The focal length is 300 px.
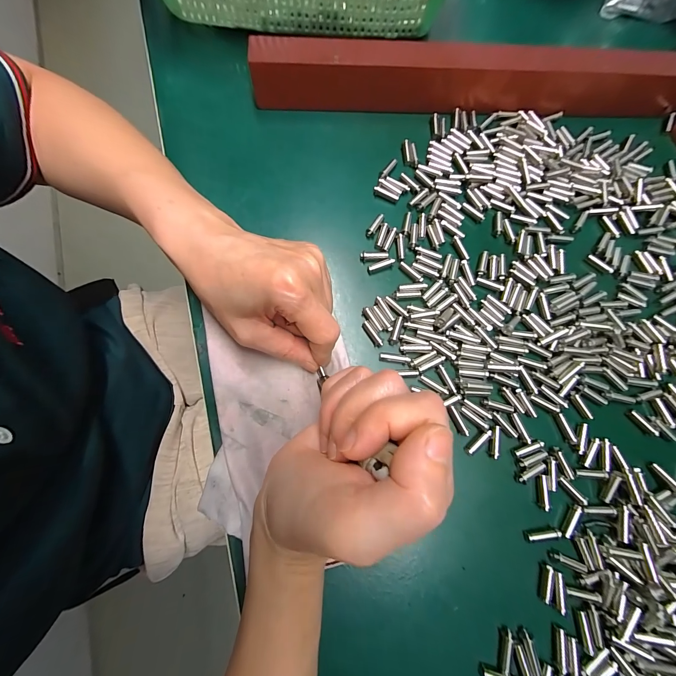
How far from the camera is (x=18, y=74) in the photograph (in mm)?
208

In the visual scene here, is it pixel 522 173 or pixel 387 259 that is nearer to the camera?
pixel 387 259

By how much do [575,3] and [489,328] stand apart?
388 millimetres

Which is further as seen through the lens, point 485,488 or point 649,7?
point 649,7

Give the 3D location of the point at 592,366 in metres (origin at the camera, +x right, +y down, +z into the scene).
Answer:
(0.181, 0.020, 0.216)

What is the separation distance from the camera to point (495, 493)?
0.197 m

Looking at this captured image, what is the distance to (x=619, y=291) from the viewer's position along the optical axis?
0.232m

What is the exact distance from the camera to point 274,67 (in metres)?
0.232

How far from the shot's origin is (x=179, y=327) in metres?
0.376

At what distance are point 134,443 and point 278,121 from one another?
0.349 m

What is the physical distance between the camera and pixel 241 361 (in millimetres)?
208

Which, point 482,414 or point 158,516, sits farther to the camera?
point 158,516

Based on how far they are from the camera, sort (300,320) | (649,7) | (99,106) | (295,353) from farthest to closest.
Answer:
(649,7)
(99,106)
(295,353)
(300,320)

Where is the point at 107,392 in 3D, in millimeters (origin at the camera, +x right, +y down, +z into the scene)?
(-225, 53, 297)

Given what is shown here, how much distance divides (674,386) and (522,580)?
0.171m

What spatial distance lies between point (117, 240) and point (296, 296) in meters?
0.623

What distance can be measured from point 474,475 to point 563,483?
0.187 feet

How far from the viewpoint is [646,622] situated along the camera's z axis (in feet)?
0.565

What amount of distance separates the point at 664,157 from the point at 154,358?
0.548 metres

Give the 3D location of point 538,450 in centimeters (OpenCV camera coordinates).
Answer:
(13.1, 7.4, 19.8)

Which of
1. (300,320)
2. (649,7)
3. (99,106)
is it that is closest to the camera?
(300,320)

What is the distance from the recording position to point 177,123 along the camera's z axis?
0.837 ft

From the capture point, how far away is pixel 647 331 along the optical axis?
0.723ft
